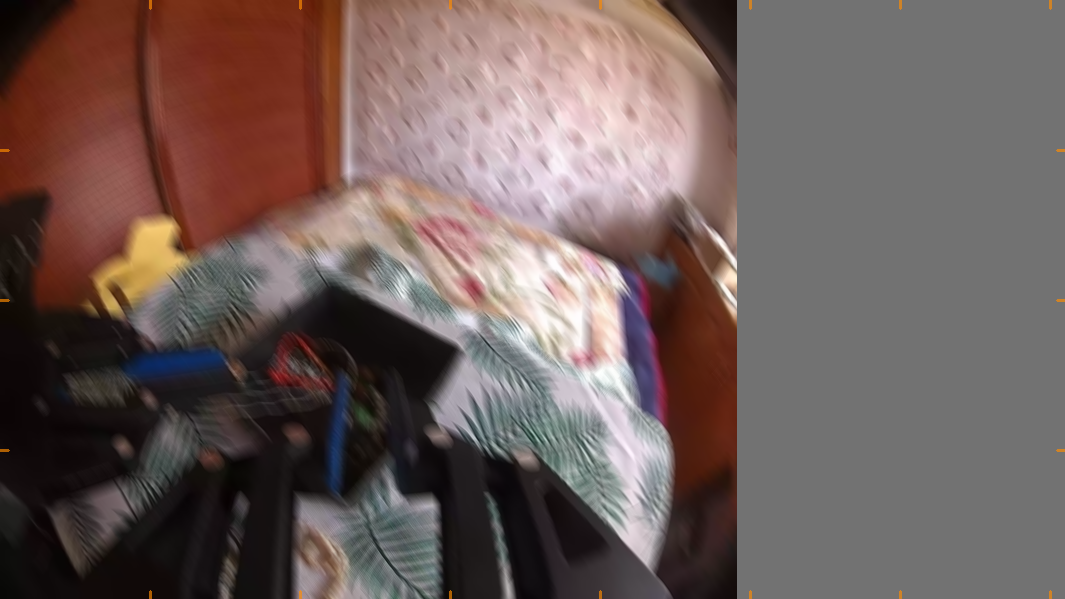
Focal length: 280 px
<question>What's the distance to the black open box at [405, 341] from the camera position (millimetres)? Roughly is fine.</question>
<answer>211 millimetres</answer>
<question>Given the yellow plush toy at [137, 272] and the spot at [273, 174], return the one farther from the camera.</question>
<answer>The spot at [273, 174]</answer>
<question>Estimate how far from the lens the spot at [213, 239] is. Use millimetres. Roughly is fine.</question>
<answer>880 millimetres</answer>
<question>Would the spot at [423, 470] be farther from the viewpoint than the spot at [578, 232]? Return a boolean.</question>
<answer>False</answer>
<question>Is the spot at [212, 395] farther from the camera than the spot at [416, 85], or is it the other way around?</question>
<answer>The spot at [416, 85]</answer>
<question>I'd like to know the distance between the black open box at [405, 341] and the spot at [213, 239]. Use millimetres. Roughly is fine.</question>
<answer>924 millimetres</answer>
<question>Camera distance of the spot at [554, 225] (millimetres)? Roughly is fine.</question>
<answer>1550 millimetres</answer>
